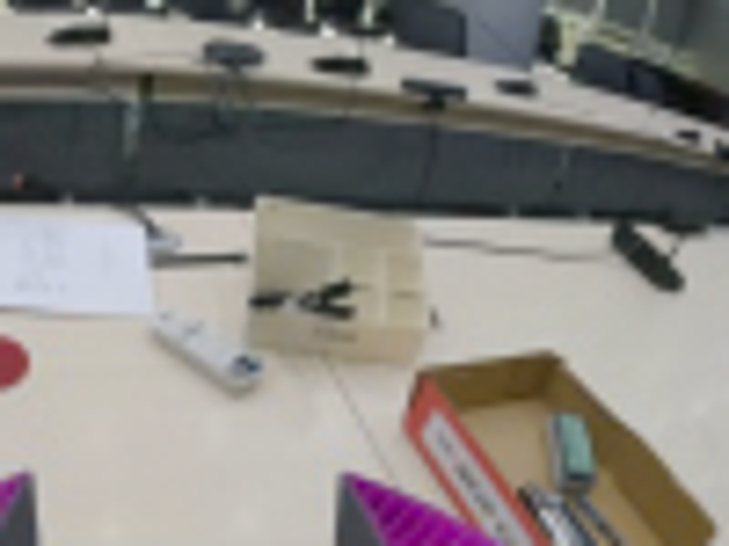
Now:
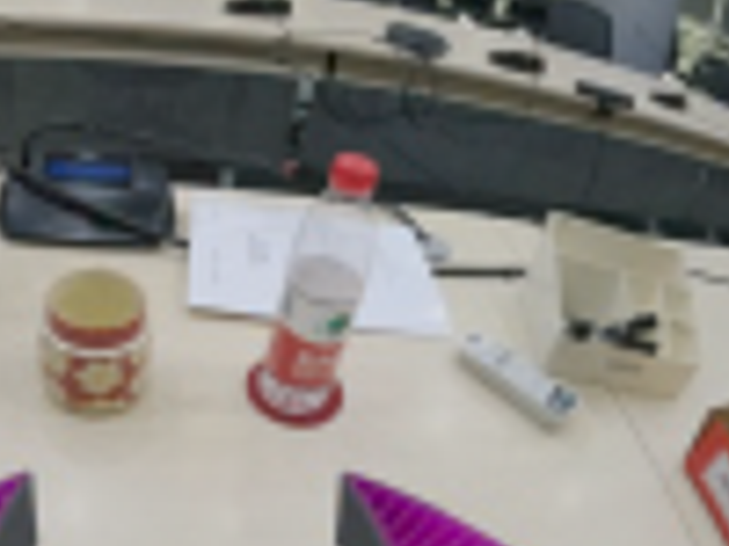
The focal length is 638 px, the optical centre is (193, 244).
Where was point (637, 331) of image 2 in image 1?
[331, 298]
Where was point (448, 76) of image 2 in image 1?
[260, 85]
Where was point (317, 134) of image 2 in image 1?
[149, 153]
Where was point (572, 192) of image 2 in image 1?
[407, 187]
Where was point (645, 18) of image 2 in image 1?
[509, 12]
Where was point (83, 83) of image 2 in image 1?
out of view
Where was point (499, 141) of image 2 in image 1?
[327, 145]
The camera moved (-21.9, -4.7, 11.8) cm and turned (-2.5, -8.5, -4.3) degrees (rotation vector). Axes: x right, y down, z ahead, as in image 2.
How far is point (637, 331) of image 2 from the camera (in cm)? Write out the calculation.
In image 1: (331, 298)
Lens distortion: too large to triangulate
Estimated depth ≈ 54.2 cm
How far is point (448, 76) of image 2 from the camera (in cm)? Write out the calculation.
In image 1: (260, 85)
Lens distortion: too large to triangulate
Estimated depth ≈ 180.3 cm
